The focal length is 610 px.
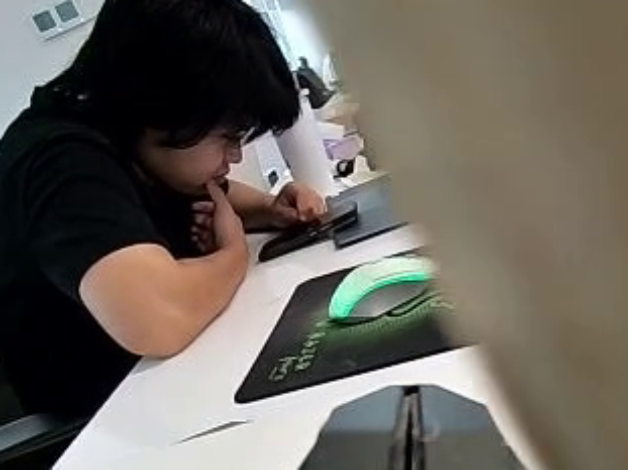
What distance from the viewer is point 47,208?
30.35 inches

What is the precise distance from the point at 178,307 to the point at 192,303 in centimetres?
2.2

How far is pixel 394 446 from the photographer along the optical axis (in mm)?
71

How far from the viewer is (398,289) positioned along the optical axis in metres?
0.58

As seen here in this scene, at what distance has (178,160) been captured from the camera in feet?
2.97

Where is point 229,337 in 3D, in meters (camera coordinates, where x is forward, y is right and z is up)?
(0.680, -0.093, -0.113)

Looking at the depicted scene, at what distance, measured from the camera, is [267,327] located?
66.0 cm

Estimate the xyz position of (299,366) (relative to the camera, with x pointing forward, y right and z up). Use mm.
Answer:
(532, -13, -114)

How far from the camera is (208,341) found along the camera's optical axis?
690 mm

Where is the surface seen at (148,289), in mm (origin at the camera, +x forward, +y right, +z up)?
(700, -178, -62)

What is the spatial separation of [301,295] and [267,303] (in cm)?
4.6

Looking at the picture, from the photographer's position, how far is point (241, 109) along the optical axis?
88.5 centimetres

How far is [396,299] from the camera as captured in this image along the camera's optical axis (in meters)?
0.58

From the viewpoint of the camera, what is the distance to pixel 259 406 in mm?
489
